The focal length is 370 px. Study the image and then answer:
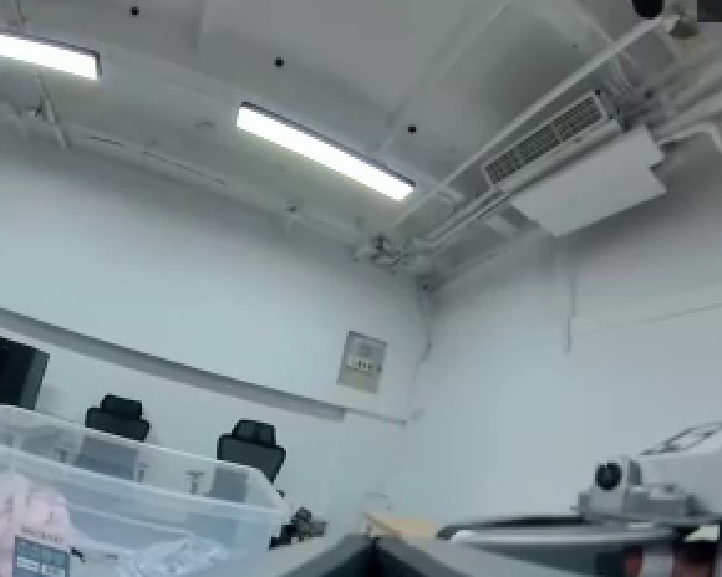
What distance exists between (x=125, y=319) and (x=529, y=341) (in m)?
3.198

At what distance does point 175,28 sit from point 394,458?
399.5 cm

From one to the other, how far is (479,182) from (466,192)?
0.460 ft

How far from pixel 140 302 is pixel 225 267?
78.3cm

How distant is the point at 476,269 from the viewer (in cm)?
355.2

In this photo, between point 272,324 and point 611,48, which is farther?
point 272,324

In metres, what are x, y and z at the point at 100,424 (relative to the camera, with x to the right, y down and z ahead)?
(-2.005, 0.977, 2.415)

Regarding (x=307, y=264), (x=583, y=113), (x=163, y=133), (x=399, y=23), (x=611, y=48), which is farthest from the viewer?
(x=307, y=264)

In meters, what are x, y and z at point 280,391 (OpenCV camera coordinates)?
(-0.716, 0.898, 3.167)

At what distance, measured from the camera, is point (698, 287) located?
1.665 meters

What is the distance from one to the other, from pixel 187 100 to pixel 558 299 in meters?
3.127

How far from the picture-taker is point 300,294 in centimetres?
347.2

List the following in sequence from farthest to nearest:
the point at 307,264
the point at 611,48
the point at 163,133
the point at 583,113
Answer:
the point at 307,264
the point at 163,133
the point at 583,113
the point at 611,48

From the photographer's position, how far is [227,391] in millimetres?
3043

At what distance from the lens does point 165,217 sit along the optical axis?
3155 millimetres

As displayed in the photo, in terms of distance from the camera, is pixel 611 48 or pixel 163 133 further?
pixel 163 133

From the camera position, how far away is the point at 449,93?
2374 mm

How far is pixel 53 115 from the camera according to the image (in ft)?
8.034

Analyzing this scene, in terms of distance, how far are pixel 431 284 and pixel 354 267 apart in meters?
0.887

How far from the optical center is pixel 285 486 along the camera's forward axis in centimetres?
298.7

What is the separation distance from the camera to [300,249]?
11.799 ft

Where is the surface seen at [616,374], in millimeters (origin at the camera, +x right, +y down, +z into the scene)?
(1514, 467, 1929)
